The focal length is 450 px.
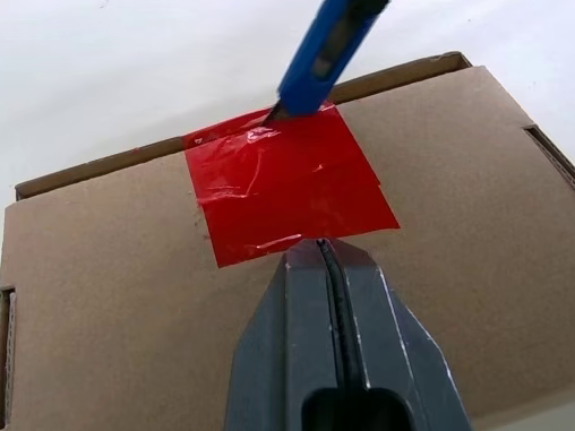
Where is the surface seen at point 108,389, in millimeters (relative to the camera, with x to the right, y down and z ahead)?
(-39, 38, 94)

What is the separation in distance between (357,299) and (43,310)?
82 millimetres

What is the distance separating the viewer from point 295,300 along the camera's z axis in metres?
0.07

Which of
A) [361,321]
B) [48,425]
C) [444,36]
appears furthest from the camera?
[444,36]

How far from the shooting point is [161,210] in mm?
120

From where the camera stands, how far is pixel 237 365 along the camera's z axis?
0.203ft

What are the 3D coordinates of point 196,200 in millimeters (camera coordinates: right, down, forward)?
(-25, -4, 121)

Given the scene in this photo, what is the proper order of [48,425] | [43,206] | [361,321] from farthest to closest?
[43,206] → [48,425] → [361,321]

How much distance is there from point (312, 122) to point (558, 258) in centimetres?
7.4

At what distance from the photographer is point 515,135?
123 mm

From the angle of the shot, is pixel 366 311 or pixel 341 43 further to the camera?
pixel 341 43

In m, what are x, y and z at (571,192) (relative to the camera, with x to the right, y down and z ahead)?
(0.072, -0.006, 0.110)

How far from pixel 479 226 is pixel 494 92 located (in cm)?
5.1

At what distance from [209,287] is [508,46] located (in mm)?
208

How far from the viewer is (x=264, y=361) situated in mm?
61

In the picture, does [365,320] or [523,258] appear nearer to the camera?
[365,320]

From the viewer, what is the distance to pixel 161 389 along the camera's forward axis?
0.09 m

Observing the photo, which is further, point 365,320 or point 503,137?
point 503,137

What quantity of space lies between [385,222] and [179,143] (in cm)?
6.6

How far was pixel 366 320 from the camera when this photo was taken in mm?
64

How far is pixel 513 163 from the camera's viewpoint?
0.12m

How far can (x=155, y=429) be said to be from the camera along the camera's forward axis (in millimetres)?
88

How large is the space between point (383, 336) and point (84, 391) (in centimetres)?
7.0
